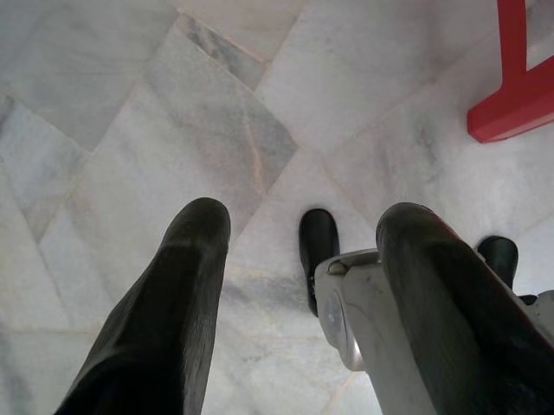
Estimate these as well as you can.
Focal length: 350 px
Prompt: How far away does the surface at 271,69 sit from the point where this was shot? (in centimetres)
Response: About 64.8 cm

Prompt: How far away does the surface at 272,169 sit from the point where this was shot? (in centimetres)
Response: About 65.5 cm

Prompt: How far away does the surface at 414,111 sit from the point where this was shot? (in centimetres)
Response: About 63.1 cm

Prompt: How far away does the surface at 250,117 sit from the point where this was shot? (in centimetres)
Response: About 65.5 cm

